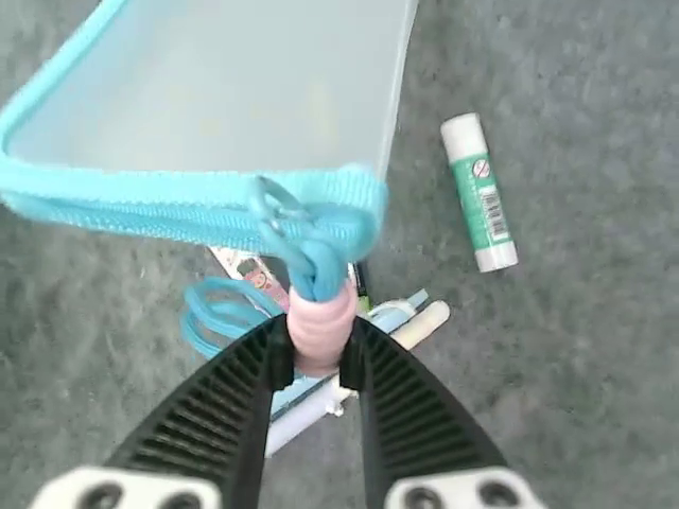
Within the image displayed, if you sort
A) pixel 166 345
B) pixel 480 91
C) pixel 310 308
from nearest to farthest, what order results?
pixel 310 308
pixel 166 345
pixel 480 91

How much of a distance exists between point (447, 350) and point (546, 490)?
0.088 m

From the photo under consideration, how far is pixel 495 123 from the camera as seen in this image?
0.272 metres

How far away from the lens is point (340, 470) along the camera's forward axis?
24.1 centimetres

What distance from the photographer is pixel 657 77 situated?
28.6 centimetres

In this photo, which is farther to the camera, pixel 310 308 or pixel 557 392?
pixel 557 392

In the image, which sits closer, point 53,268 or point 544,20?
point 53,268

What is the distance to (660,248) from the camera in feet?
0.891

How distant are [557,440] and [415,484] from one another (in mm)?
212

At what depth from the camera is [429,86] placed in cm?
27.2

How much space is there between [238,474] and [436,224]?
20.0 centimetres

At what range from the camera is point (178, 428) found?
0.287ft

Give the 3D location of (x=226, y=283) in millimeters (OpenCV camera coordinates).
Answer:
(-62, 14, 242)

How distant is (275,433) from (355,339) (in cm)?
13.6

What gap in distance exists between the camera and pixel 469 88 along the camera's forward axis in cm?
27.4

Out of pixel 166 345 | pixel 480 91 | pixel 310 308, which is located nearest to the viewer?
pixel 310 308

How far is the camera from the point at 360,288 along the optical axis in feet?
0.820

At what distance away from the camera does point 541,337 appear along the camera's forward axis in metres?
0.259

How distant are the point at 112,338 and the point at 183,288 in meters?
0.041

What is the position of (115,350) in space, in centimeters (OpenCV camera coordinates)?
(-11.6, 4.7, 23.8)

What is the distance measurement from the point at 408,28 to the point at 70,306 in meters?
0.235

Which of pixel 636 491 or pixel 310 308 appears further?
pixel 636 491

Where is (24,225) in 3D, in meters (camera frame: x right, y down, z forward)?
(-0.163, -0.015, 0.241)
